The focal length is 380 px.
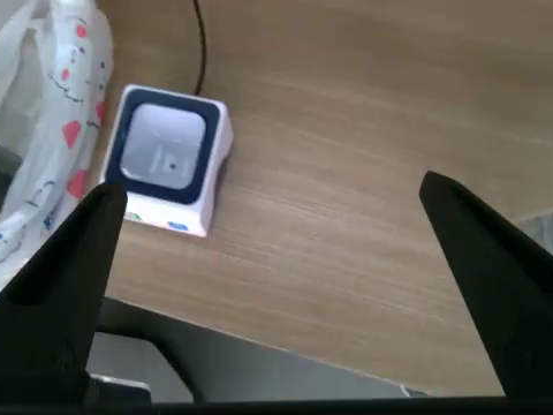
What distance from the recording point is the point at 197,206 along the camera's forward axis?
31.7 cm

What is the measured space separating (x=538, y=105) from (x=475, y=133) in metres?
0.078

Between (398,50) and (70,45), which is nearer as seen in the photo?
(70,45)

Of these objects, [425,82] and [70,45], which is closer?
[70,45]

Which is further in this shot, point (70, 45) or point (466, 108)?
point (466, 108)

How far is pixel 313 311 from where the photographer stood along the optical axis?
34.8 cm

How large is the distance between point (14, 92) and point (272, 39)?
0.915 feet

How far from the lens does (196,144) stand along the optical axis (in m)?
0.328

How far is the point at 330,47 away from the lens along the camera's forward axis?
416mm

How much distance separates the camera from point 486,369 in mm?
349

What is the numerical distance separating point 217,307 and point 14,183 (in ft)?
0.659

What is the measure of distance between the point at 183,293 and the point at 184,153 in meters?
0.128

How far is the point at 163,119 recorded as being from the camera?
1.079ft

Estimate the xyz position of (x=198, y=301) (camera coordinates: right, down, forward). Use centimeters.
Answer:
(-7.2, 8.6, 34.0)

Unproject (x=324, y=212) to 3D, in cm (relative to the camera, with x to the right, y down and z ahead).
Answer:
(4.6, 0.5, 37.2)

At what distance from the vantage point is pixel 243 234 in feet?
1.180

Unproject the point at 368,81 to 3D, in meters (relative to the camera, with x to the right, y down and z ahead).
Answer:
(0.097, -0.135, 0.410)

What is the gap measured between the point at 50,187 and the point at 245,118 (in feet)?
0.648

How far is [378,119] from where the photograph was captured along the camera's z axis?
40.0 cm

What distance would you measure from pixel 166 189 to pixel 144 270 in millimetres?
85

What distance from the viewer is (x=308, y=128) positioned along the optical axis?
39.3 centimetres
